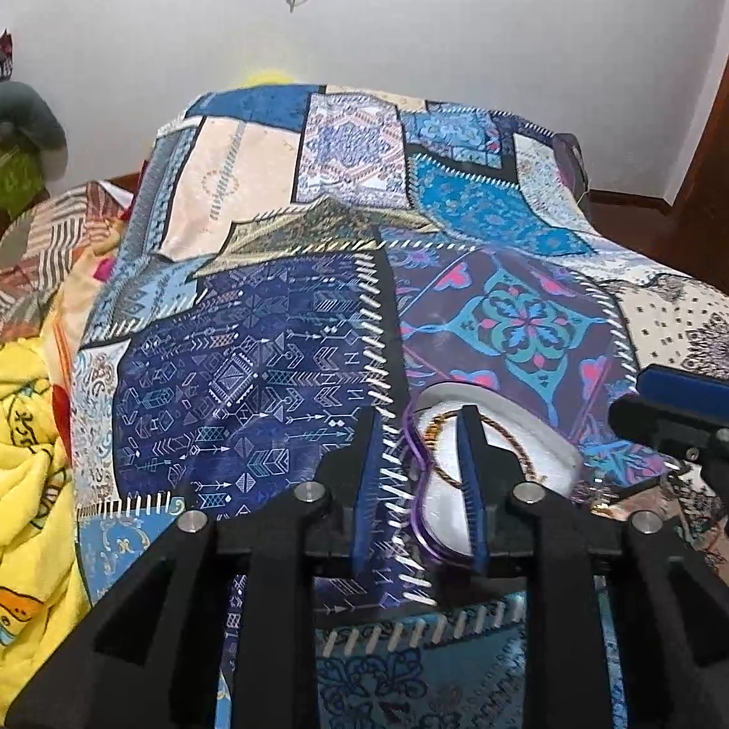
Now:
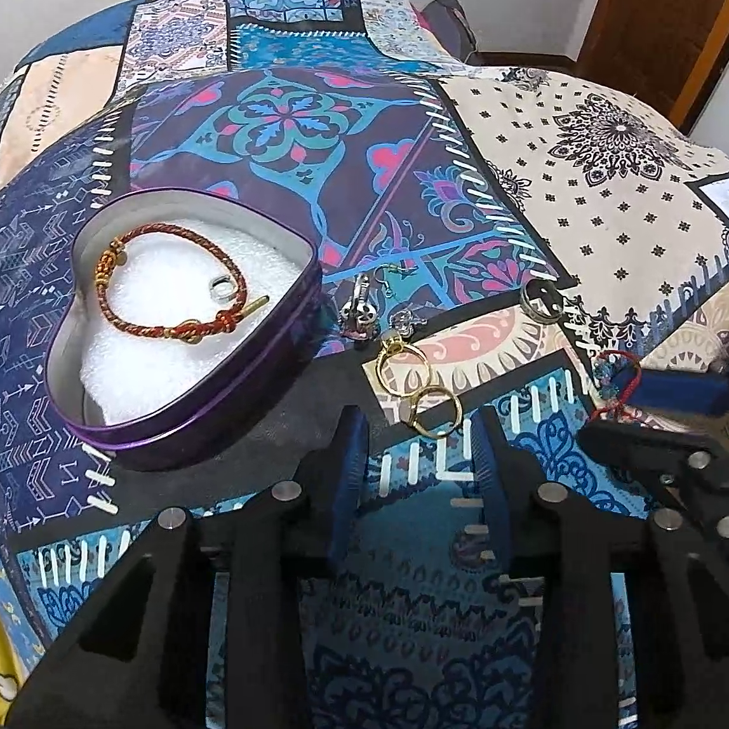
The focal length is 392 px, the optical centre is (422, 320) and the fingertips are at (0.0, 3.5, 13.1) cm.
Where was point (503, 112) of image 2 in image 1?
[655, 329]
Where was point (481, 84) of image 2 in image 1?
[641, 300]
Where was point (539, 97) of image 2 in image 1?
[677, 312]
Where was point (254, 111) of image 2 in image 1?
[503, 310]
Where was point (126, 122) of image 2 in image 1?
[386, 277]
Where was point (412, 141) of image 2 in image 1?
[604, 358]
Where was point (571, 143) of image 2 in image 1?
[696, 358]
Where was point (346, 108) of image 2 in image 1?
[565, 322]
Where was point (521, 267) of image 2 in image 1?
[661, 460]
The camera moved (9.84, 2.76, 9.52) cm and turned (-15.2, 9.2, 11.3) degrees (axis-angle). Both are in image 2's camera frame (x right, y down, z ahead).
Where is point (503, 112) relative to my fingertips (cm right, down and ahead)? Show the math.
Match in image 1: (655, 329)
Lens distortion: too large to triangulate
Depth ≈ 23.8 cm
Right of the camera ≈ 5.6 cm
Down from the camera ≈ -14.3 cm
From the fingertips = (right, down, depth) - fingertips = (5.6, -14.3, 23.8) - (0.0, 3.5, 13.1) = (5.6, -17.8, 10.7) cm
Would closing now pinch that exact spot? no
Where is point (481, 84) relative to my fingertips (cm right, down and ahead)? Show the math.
Match in image 1: (641, 300)
Lens distortion: too large to triangulate
Depth ≈ 24.8 cm
Right of the camera ≈ 4.3 cm
Down from the camera ≈ -17.3 cm
From the fingertips = (right, down, depth) - fingertips = (4.3, -17.3, 24.8) - (0.0, 3.5, 13.1) = (4.3, -20.8, 11.7) cm
Would closing now pinch that exact spot? no
